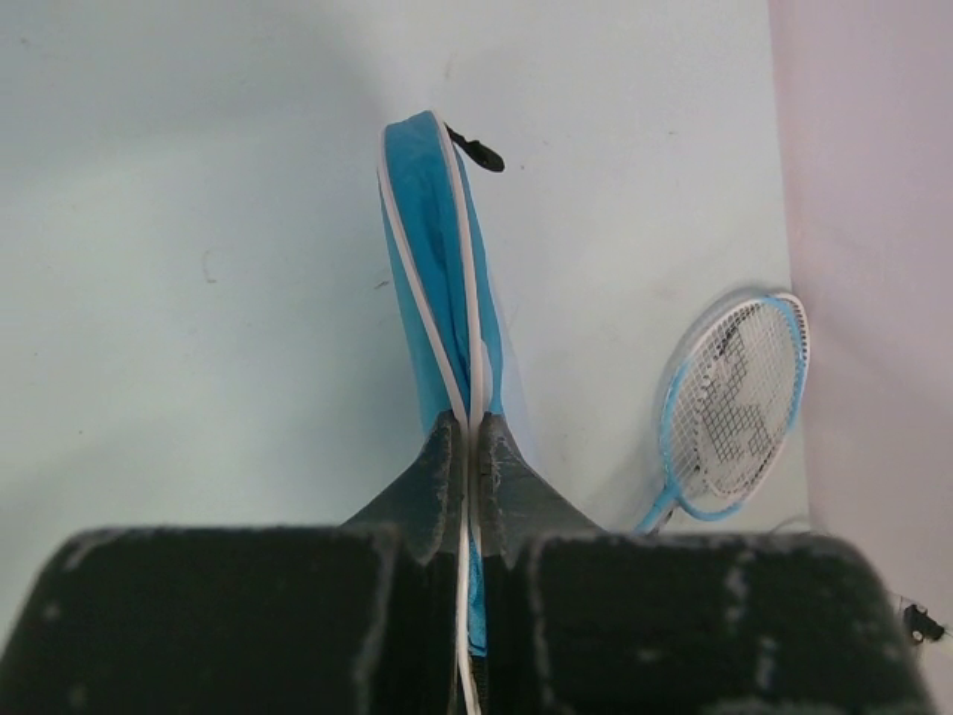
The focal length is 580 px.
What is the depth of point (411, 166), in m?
0.159
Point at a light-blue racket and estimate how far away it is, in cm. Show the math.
Position in the image: (736, 388)
Endpoints: (706, 520), (754, 298)
Size in pixels = sqrt((754 - 706)^2 + (520 - 298)^2) = 227 px
Physical size: about 23.2 cm
Depth = focal length * physical size / size in pixels = 580 * 23.2 / 227 = 59.3 cm
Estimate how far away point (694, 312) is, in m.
0.529
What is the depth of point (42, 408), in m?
0.245
